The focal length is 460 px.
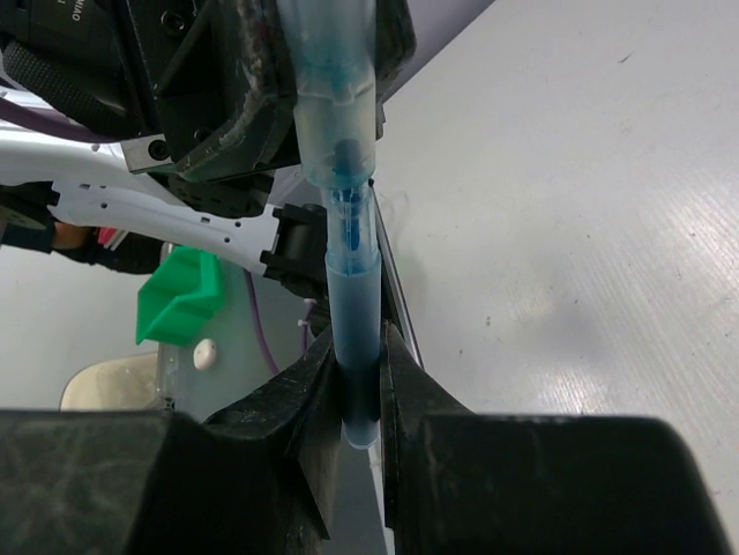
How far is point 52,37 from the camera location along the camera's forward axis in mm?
179

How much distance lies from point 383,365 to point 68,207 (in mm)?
403

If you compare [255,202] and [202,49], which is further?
[255,202]

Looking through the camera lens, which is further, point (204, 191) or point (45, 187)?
point (45, 187)

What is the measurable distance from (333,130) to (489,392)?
1.270 feet

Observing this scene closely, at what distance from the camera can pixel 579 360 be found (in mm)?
371

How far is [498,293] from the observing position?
1.451 ft

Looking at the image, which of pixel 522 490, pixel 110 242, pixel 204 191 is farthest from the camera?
pixel 110 242

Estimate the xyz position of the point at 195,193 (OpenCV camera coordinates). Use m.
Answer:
(-0.106, -0.047, 0.261)

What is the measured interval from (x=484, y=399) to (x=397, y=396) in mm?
355

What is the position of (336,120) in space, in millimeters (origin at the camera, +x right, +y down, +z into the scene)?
(-6, -22, 65)

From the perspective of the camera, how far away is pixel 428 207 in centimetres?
54.3

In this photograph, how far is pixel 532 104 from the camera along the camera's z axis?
0.49 m

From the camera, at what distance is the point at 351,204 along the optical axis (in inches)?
3.16

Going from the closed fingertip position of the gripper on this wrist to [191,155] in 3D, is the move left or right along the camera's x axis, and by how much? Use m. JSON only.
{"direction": "left", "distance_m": 0.038}

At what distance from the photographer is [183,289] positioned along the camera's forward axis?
852mm

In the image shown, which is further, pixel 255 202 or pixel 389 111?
pixel 389 111

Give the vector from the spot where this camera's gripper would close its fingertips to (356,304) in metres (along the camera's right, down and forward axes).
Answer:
(0.001, -0.012, -0.053)

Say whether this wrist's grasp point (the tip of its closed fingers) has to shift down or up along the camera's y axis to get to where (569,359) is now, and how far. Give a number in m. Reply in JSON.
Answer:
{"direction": "down", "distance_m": 0.051}

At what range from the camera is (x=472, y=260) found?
47.5cm

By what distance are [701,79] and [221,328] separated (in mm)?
721

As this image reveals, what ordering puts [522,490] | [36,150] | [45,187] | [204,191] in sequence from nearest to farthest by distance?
[522,490], [204,191], [36,150], [45,187]

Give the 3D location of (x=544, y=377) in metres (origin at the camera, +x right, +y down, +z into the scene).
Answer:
(0.141, 0.087, 0.386)

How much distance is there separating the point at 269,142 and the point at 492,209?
0.42 m

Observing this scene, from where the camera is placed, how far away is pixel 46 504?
0.03m

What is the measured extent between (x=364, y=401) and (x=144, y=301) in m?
0.84

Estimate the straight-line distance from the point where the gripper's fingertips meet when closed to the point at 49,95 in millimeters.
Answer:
177
